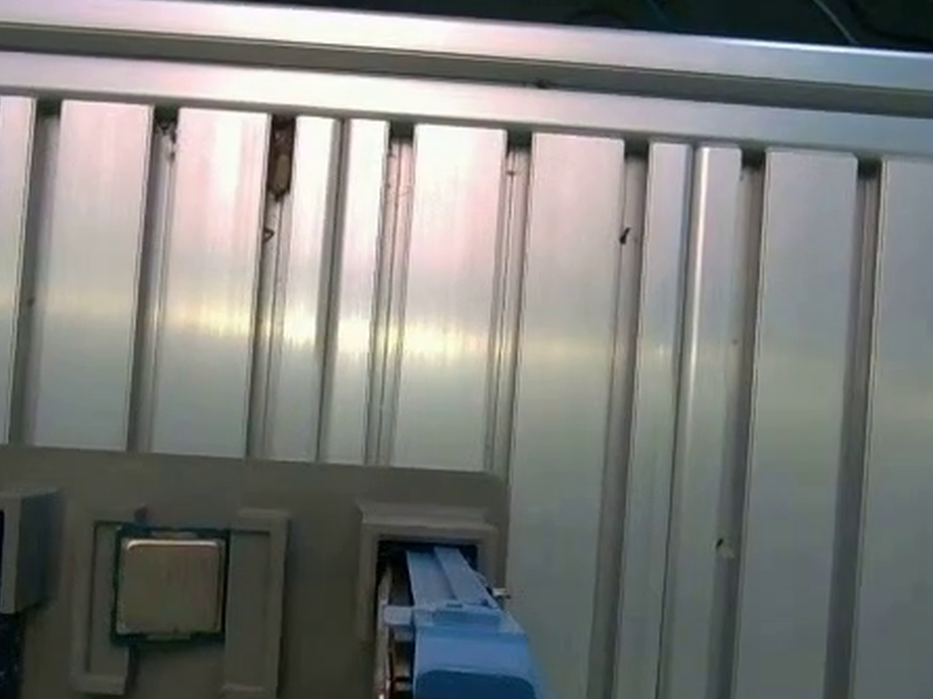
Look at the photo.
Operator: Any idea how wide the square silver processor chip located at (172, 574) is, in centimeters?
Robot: 3.1 centimeters
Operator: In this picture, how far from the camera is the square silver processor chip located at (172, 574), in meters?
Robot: 0.258 meters
